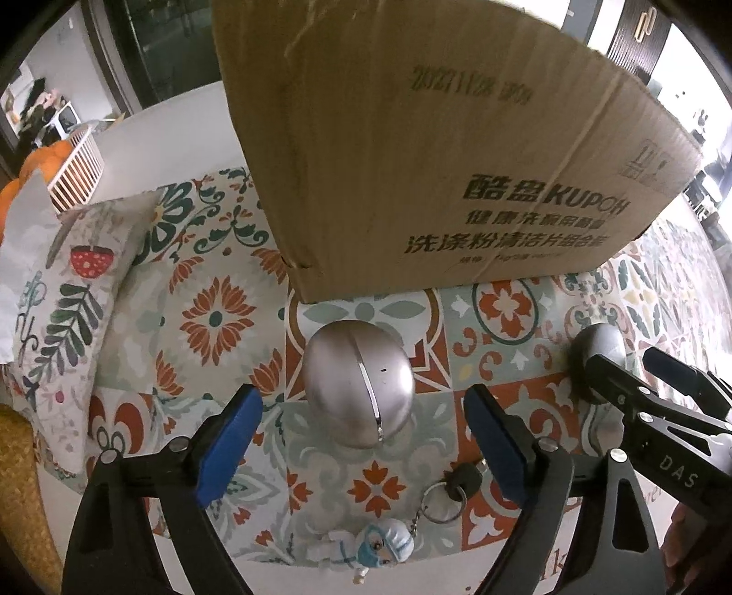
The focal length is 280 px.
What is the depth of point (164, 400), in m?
0.137
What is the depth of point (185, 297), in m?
0.163
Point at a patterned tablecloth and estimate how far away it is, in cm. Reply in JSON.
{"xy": [214, 315], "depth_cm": 15.9}
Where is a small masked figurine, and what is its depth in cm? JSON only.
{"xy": [379, 544], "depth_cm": 9.4}
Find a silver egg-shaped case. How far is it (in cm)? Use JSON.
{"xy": [359, 384], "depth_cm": 11.9}
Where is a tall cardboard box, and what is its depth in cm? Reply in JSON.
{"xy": [435, 160], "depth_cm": 7.1}
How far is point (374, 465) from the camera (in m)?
0.130
